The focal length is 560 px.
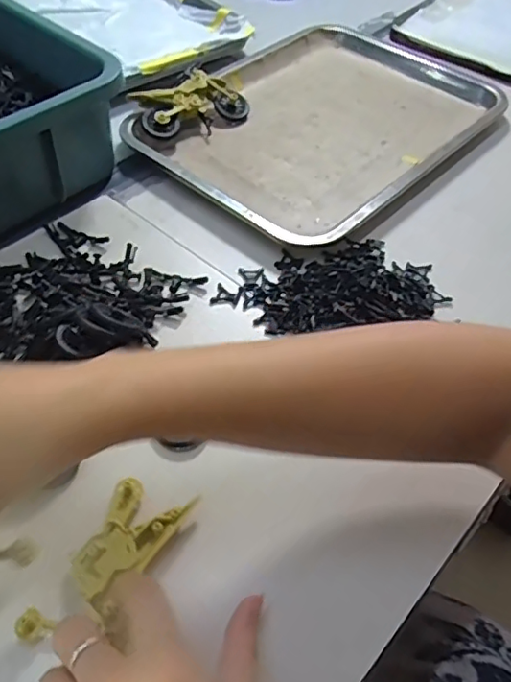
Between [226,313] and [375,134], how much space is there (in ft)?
0.960

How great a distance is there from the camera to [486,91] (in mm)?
637

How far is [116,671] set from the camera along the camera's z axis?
22.3cm

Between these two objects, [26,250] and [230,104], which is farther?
[230,104]

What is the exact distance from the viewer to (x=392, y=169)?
22.12 inches

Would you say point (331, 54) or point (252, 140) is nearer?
point (252, 140)

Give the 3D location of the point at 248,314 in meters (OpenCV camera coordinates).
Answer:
(-0.005, -0.021, 0.429)

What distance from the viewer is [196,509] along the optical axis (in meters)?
0.327

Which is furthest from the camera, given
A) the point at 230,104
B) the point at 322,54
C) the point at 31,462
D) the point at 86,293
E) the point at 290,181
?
the point at 322,54

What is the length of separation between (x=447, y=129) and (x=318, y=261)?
258mm

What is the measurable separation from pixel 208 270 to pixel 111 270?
0.254ft

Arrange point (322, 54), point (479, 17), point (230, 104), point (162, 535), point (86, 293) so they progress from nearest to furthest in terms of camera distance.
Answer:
point (162, 535) → point (86, 293) → point (230, 104) → point (322, 54) → point (479, 17)

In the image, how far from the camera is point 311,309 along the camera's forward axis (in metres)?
0.422

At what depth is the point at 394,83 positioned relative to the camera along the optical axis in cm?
65.9

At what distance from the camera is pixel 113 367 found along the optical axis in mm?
247

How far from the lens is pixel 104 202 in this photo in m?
0.509

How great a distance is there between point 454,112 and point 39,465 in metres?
0.587

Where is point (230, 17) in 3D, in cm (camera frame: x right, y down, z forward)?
(-3.1, -40.2, 69.8)

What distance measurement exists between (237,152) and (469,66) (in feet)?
1.104

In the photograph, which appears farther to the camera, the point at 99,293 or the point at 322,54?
the point at 322,54

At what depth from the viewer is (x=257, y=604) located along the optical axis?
0.899 feet

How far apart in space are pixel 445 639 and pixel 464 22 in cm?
75.4

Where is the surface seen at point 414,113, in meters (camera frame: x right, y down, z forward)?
(0.175, -0.250, 0.627)
